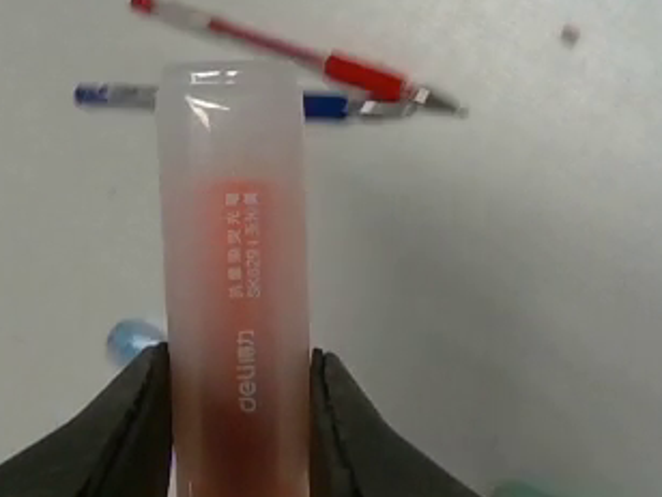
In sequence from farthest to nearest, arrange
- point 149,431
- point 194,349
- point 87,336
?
point 87,336 → point 194,349 → point 149,431

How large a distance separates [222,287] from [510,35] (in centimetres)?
20.3

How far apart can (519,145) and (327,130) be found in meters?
0.071

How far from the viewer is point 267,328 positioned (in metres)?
0.139

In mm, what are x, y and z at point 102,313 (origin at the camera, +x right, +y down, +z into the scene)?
(-97, 27, 352)

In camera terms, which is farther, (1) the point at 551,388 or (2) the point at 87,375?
(2) the point at 87,375

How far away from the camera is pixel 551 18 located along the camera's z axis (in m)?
0.301

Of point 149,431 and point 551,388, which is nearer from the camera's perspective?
point 149,431

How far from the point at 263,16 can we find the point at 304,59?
0.91 inches

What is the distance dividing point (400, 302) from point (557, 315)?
5.7 cm

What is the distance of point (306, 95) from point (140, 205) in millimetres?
82

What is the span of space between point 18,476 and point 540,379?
0.256m

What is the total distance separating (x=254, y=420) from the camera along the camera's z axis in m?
0.141

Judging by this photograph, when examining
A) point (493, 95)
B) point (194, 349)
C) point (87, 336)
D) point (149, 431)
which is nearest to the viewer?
point (149, 431)

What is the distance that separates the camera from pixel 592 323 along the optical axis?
30.9cm

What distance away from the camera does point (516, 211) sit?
12.23 inches

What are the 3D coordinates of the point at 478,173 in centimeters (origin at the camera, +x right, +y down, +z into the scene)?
(5.3, -2.7, 31.2)

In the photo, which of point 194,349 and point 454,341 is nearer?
point 194,349

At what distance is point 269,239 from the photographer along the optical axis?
0.138m

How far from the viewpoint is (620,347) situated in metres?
0.308

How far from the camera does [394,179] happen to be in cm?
31.9

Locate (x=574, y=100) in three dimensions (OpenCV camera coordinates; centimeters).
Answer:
(8.5, -5.2, 30.2)

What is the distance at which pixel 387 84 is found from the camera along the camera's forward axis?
0.315 meters
